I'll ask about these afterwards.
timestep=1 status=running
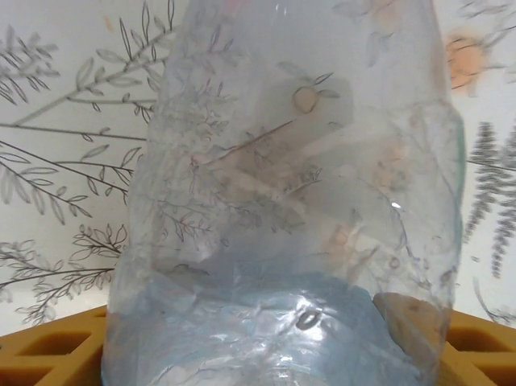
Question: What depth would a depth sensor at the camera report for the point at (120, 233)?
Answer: 10.3 cm

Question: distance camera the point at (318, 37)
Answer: 9.9 cm

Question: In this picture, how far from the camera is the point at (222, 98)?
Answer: 9.7 cm

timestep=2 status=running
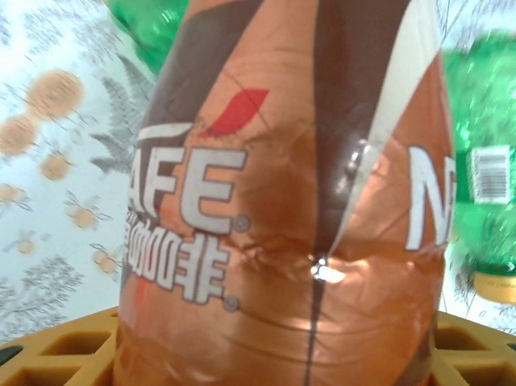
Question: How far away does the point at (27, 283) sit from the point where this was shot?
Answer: 21.0 cm

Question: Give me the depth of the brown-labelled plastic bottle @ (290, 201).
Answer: 5.2 cm

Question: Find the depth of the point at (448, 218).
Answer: 6.2 cm

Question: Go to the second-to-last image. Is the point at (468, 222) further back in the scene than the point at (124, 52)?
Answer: Yes

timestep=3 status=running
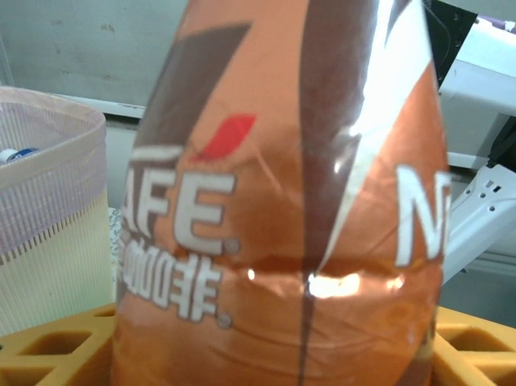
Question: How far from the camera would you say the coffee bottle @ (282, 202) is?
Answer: 5.3 cm

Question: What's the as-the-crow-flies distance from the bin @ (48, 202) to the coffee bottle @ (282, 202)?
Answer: 34.6 cm

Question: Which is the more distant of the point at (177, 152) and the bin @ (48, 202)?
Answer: The bin @ (48, 202)

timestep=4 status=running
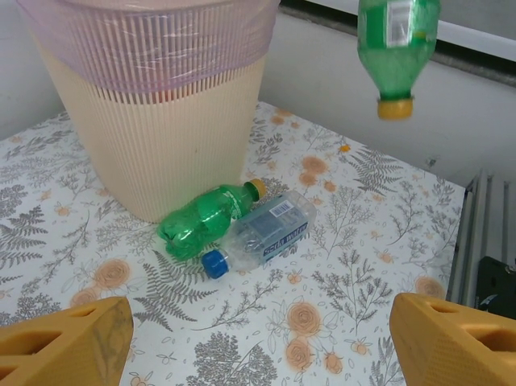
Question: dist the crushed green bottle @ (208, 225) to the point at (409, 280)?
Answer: 27.9 cm

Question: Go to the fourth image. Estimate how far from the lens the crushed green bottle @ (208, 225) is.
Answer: 39.3 cm

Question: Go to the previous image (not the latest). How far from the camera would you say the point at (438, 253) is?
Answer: 6.1 cm

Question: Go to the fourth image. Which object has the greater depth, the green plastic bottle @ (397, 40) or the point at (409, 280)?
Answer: The point at (409, 280)

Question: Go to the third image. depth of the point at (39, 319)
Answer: 37.3 cm

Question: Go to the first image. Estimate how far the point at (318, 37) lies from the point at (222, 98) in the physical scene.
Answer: 3.6 cm

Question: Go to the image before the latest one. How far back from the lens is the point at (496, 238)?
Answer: 34.3 cm

